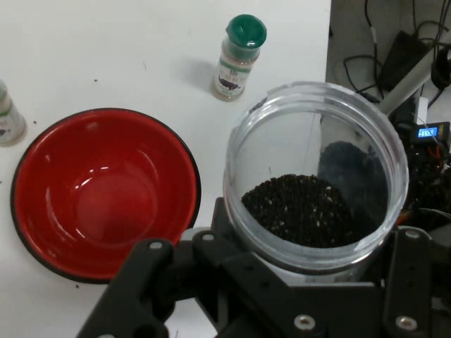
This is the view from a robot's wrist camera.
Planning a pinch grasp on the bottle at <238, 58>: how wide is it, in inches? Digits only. 1.3
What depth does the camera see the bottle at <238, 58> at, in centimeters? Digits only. 40.6
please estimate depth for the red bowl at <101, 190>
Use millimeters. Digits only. 416
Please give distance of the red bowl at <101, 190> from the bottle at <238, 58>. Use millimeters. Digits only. 184
